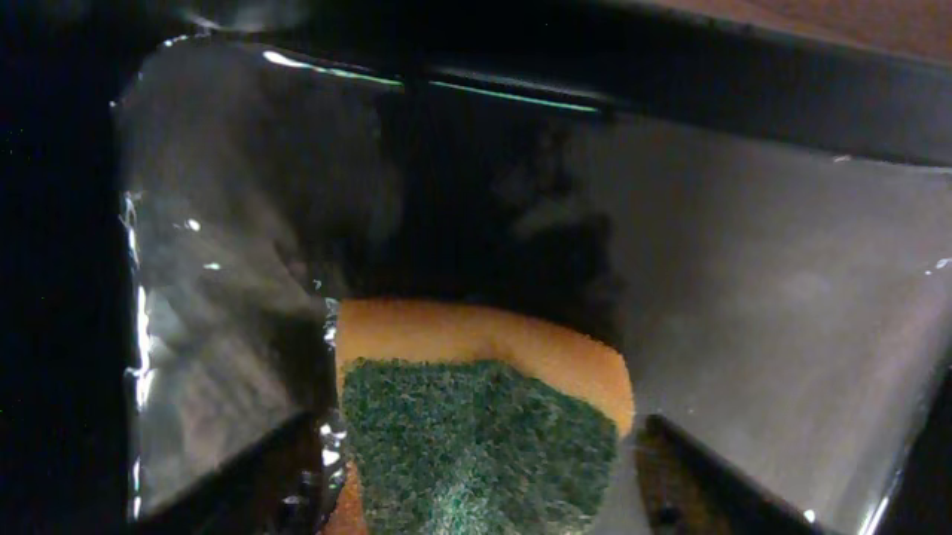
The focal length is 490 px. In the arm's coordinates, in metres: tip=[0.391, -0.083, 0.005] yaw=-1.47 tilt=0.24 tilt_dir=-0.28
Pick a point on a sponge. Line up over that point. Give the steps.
Sponge: at (487, 401)
Where the gripper would land: (475, 439)
Error right in the picture ≈ 0.001 m
Error up in the picture ≈ 0.013 m
Picture right, in the arm's axes = (cos(yaw), sin(yaw)) = (cos(-1.47), sin(-1.47)) = (0.101, -0.995)
Picture up, in the arm's axes = (-sin(yaw), cos(yaw)) = (0.995, 0.101)
Move = error right × picture right + error up × picture up = 0.001 × (0.101, -0.995) + 0.013 × (0.995, 0.101) = (0.013, 0.000) m
New position = tip + move = (0.391, -0.083) + (0.013, 0.000) = (0.404, -0.083) m
Length of the move = √(0.013² + 0.000²) = 0.013 m
Lined up before the move (within 0.02 m)? 0.013 < 0.02, so yes
